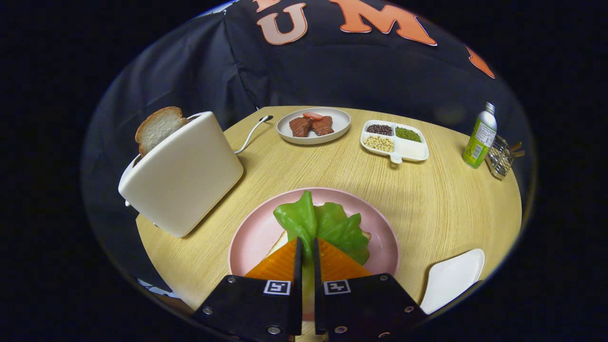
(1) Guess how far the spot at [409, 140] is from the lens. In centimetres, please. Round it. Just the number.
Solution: 30
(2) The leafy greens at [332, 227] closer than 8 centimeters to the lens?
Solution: Nope
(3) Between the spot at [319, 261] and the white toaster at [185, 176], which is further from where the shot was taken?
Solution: white toaster at [185, 176]
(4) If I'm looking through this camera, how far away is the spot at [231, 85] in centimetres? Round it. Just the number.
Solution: 69
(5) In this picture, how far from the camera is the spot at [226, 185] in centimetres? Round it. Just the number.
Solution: 27
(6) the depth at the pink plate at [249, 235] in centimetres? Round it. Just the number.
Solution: 19
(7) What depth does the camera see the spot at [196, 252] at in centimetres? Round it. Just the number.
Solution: 19
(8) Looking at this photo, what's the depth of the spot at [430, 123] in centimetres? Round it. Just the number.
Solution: 38
